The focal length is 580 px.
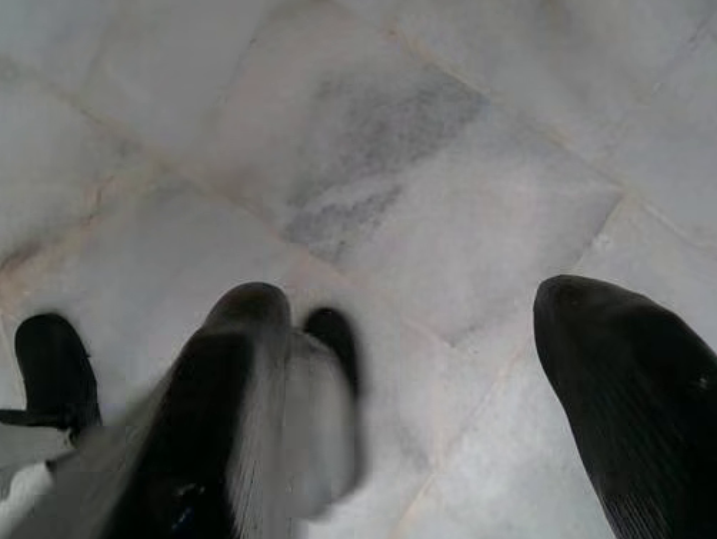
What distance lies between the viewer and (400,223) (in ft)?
2.13

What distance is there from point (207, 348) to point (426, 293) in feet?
1.91

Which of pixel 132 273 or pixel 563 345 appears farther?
pixel 132 273

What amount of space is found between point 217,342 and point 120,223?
2.081 ft

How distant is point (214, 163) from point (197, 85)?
91 mm

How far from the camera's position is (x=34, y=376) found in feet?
2.01

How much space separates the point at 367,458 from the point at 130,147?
17.34 inches

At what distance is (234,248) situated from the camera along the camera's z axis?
65.2 centimetres

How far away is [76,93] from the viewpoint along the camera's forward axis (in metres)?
0.65

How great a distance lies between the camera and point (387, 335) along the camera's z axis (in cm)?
65.1

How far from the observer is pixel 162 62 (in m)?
0.65

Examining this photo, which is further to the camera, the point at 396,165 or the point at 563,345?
the point at 396,165

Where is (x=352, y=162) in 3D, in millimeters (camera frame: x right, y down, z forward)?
(-7, -120, 647)

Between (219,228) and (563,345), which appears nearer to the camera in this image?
(563,345)

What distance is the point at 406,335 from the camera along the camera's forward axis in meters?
0.65

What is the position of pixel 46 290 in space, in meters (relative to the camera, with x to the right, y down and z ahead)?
(-0.357, 0.024, 0.658)

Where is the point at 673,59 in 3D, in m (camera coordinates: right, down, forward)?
(0.350, -0.234, 0.638)

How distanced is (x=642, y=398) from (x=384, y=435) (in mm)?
609

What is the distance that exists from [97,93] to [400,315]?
425 mm

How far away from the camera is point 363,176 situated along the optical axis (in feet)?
2.12

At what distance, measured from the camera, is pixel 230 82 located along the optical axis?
0.65 meters
